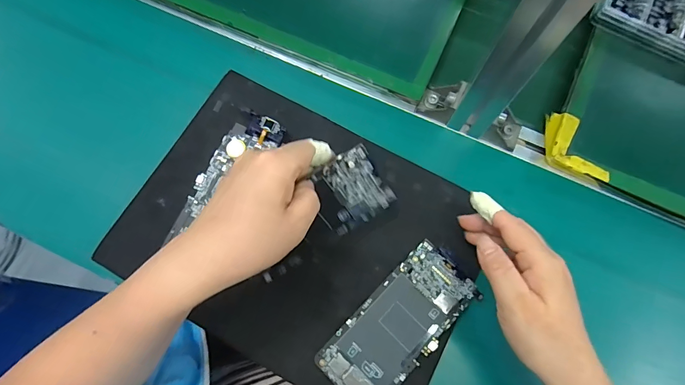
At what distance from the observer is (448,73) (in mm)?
442

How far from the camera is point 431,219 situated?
0.397 metres

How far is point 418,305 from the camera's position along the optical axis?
0.361m

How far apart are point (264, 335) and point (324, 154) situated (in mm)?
181

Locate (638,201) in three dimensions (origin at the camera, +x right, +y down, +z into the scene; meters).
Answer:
(0.317, 0.010, 0.395)

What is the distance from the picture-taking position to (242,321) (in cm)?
35.5

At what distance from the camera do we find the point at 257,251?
254mm

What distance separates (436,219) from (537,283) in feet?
0.475

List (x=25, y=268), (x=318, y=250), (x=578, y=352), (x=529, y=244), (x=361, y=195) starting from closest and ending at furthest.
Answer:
(x=578, y=352) < (x=529, y=244) < (x=361, y=195) < (x=318, y=250) < (x=25, y=268)

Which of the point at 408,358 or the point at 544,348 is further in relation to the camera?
the point at 408,358

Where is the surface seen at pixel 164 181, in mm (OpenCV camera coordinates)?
(-187, -11, 399)

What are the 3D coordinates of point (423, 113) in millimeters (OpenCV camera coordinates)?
(92, -89, 422)

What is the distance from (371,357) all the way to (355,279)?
0.240 feet

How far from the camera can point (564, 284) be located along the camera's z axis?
0.262m

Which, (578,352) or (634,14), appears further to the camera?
(634,14)

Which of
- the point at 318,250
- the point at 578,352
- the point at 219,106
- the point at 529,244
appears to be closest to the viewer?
the point at 578,352

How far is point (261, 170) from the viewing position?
25.6cm

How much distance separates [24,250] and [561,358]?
1.393 metres

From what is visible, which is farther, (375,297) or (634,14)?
(634,14)

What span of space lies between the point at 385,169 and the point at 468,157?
0.438 m

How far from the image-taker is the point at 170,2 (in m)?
0.442

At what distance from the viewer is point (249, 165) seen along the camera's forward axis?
259 mm

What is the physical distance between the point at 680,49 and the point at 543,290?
14.78 inches
